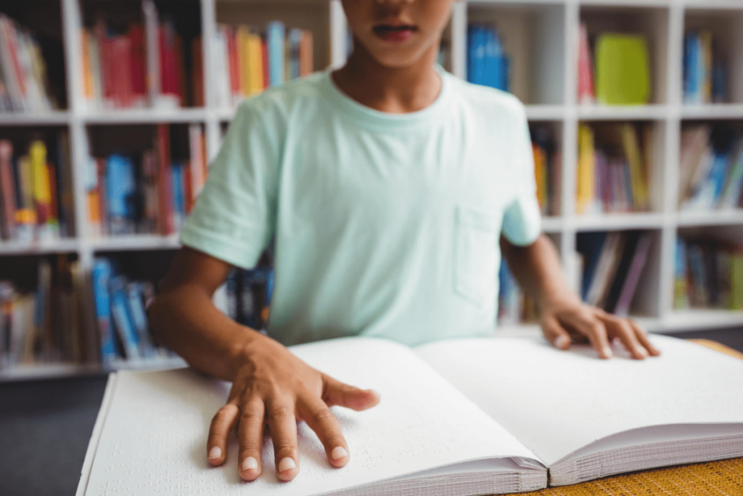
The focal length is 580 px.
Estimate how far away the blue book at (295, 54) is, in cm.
209.8
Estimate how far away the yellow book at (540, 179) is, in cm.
229.3
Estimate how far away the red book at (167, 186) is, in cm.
207.8
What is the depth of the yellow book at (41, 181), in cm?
201.6
